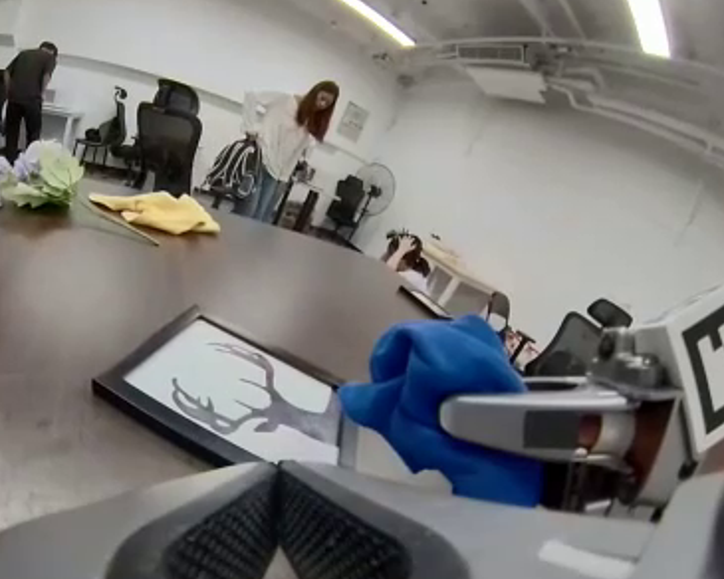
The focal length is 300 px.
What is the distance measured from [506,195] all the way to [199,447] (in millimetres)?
4012

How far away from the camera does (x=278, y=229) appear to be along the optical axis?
33.47 inches

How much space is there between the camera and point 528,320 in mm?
3107

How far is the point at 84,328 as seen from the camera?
7.05 inches

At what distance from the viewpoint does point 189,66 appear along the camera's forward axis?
2.918 meters

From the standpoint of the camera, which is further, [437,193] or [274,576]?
[437,193]

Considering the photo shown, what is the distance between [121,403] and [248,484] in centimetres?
14.3

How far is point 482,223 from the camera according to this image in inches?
144.55

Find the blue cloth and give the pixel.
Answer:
(435, 397)

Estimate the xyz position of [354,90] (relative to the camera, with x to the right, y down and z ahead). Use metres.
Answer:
(0.032, -3.115, 4.386)

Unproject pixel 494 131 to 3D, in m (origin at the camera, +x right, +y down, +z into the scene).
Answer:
(1.772, -1.993, 3.737)

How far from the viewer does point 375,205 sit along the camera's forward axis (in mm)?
4851

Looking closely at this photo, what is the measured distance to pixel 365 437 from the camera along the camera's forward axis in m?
0.270

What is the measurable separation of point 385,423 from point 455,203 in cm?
412.6

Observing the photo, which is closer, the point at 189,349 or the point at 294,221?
the point at 189,349

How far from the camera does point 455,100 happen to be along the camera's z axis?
420.4 cm

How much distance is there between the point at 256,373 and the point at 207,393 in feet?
0.195
